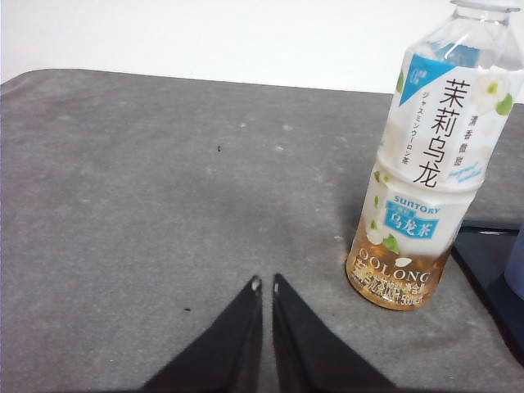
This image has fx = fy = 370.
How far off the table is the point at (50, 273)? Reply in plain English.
The point at (50, 273) is 0 mm above the table.
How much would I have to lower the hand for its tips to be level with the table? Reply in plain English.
The tool tip's height over the table is 122 mm.
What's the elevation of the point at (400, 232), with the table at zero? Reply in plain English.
Relative to the table, the height of the point at (400, 232) is 75 mm.
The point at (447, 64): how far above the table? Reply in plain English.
Measured up from the table, the point at (447, 64) is at 175 mm.
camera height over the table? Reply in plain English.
The camera is 215 mm above the table.
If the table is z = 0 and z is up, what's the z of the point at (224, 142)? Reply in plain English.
Relative to the table, the height of the point at (224, 142) is 0 mm.
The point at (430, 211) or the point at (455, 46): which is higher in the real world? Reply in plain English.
Of the point at (430, 211) and the point at (455, 46), the point at (455, 46) is higher.
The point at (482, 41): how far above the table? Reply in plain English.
Measured up from the table, the point at (482, 41) is at 186 mm.
